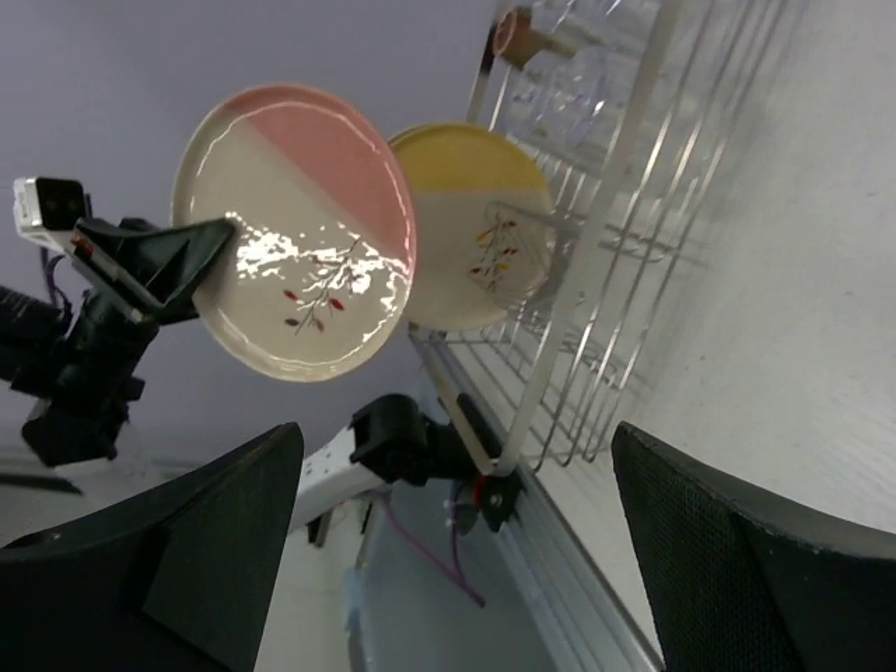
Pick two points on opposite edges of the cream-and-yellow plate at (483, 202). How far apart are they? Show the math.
Real size ~ 20.2 cm
Opposite edges: (466, 123), (484, 325)
Apparent size = sqrt((484 - 466)**2 + (325 - 123)**2) = 203 px
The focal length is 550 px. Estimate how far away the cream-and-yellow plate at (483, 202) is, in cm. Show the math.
Distance = focal length * real size / apparent size = 550 * 20.2 / 203 = 54.7 cm
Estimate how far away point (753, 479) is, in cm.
31.8
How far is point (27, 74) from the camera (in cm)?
61.9
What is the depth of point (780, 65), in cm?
34.4
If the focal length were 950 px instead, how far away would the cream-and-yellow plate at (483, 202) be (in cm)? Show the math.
Distance = focal length * real size / apparent size = 950 * 20.2 / 203 = 94.5 cm
